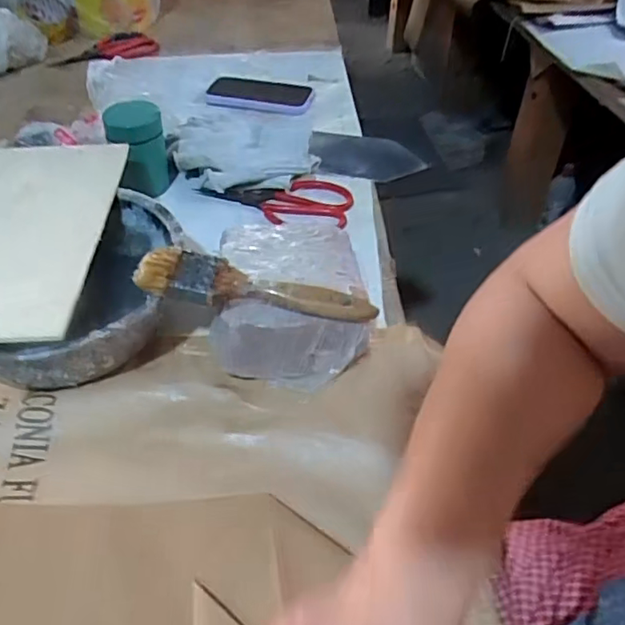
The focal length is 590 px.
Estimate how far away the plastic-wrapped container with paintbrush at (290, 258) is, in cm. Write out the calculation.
Edge pixels: (289, 222), (289, 387)
Real span across the line of sight ≈ 13.8 cm
Span in pixels = 387 - 222 = 165 px
Distance from the camera = focal length × real span / span in pixels = 590 × 13.8 / 165 = 49.3 cm
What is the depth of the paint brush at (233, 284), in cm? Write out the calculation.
Edge pixels: (138, 265), (374, 318)
Real span across the line of sight ≈ 17.5 cm
Span in pixels = √((374 - 138)² + (318 - 265)²) = 242 px
Distance from the camera = focal length × real span / span in pixels = 590 × 17.5 / 242 = 42.7 cm
